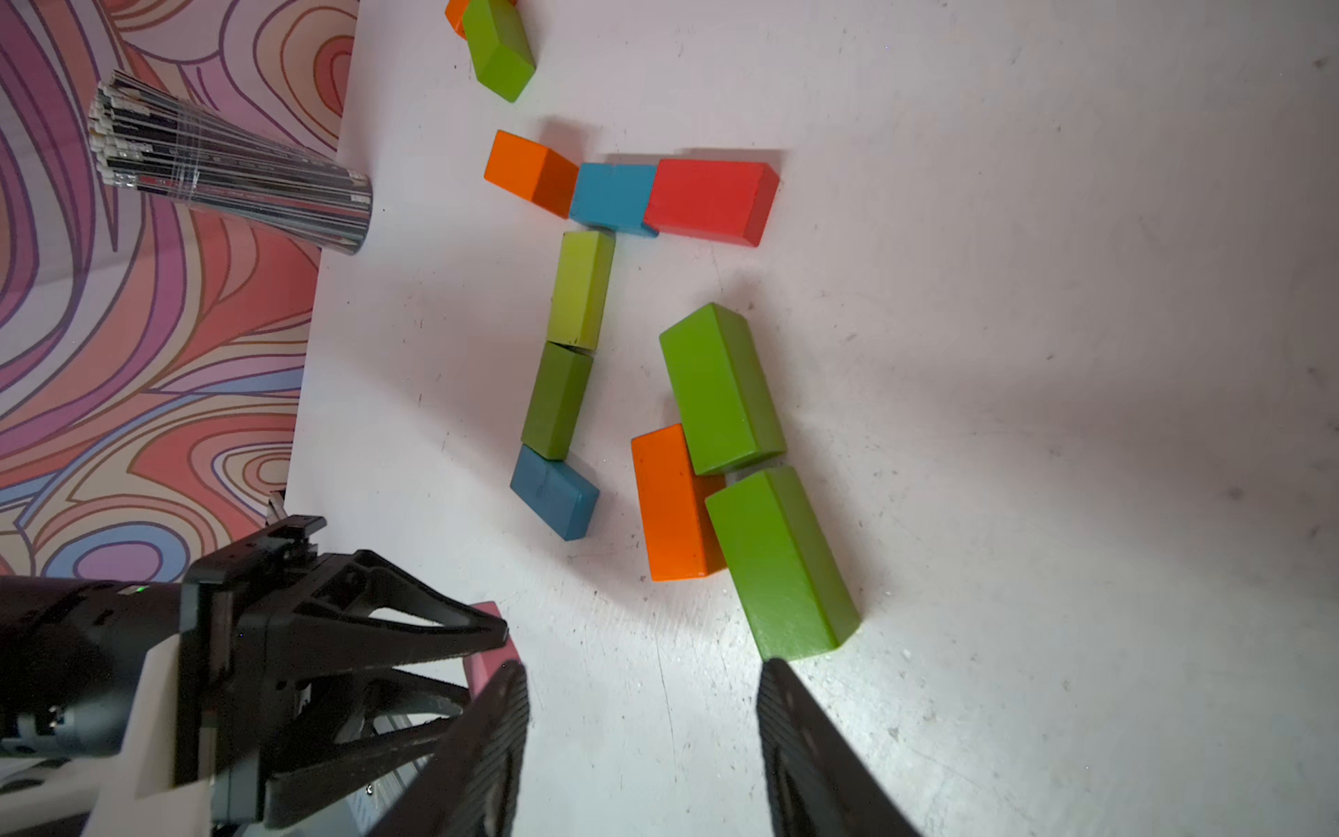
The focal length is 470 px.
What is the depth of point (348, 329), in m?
0.52
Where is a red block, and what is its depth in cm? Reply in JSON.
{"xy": [708, 196], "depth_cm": 21.1}
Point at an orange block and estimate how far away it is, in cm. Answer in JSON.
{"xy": [671, 492], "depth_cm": 20.1}
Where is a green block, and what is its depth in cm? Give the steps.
Location: (797, 602)
Edge pixels: (737, 586), (829, 546)
Apparent size = √((829 - 737)² + (586 - 546)²) = 100 px
True size ≈ 3.8 cm
Depth = focal length × true size / apparent size = 470 × 3.8 / 100 = 17.9 cm
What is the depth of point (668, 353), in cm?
20.4
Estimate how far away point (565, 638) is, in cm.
27.8
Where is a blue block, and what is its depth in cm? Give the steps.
Location: (551, 486)
Edge pixels: (535, 511), (571, 468)
Apparent size = √((571 - 535)² + (511 - 468)²) = 56 px
True size ≈ 3.4 cm
Depth = focal length × true size / apparent size = 470 × 3.4 / 56 = 28.5 cm
